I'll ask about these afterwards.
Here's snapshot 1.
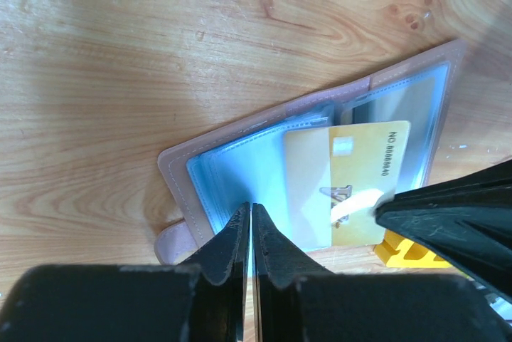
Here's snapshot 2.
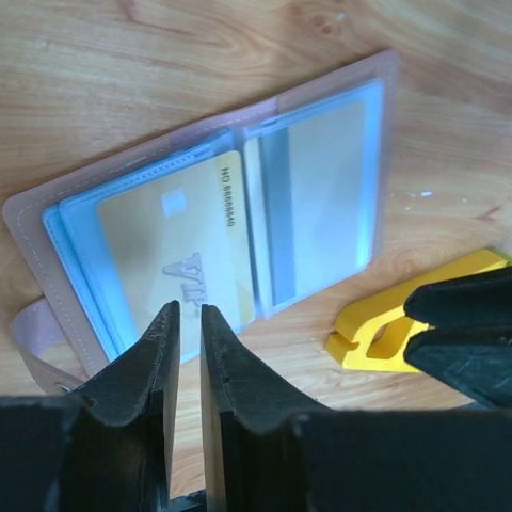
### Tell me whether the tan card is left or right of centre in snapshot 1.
right

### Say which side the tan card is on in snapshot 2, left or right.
left

